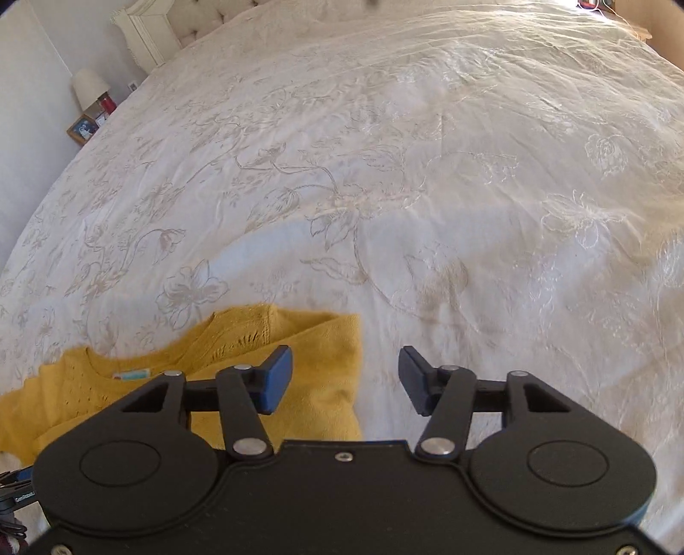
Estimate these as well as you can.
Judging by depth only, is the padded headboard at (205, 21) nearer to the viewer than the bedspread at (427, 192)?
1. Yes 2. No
2. No
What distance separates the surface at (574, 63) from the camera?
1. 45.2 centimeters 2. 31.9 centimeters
2. 31.9 centimeters
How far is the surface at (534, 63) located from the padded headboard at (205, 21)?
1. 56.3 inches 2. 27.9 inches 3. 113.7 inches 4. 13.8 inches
1. 56.3 inches
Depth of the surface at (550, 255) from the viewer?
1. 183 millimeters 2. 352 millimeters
1. 183 millimeters
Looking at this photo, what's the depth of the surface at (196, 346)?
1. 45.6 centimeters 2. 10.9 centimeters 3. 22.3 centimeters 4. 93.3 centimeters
3. 22.3 centimeters
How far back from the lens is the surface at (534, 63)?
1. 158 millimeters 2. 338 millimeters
2. 338 millimeters
